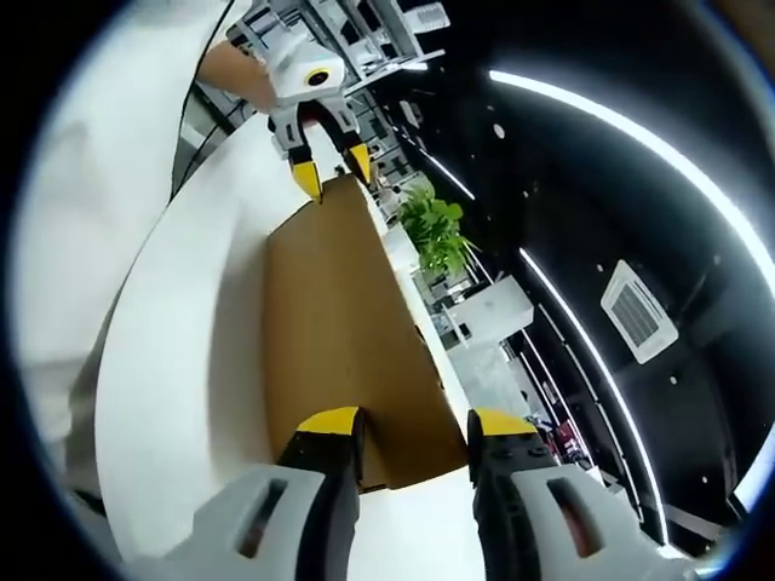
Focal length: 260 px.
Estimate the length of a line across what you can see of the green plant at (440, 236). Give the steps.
Real size ≈ 35.5 cm
Opposite edges: (416, 184), (457, 272)
Size in the image = √((457 - 416)² + (272 - 184)²) = 97 px
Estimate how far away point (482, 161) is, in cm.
389.9
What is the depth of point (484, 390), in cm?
112.8
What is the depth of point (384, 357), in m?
0.13
